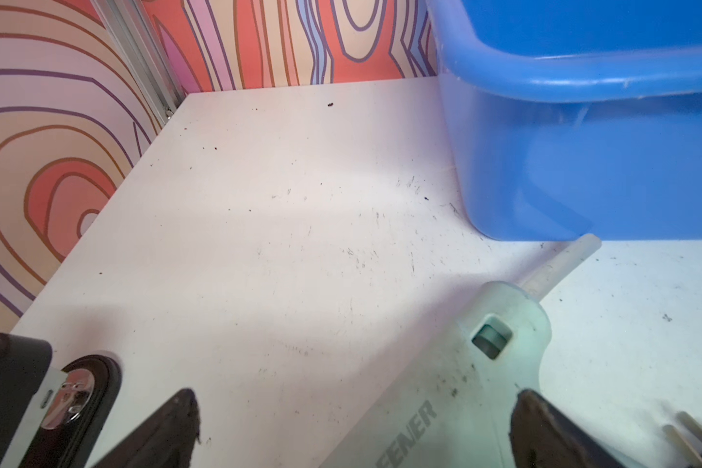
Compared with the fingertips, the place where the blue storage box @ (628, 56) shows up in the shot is higher.
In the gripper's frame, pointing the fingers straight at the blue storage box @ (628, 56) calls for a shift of 3.8 inches to the right and 3.4 inches up.
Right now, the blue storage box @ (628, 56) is 5.7 inches from the gripper tips.
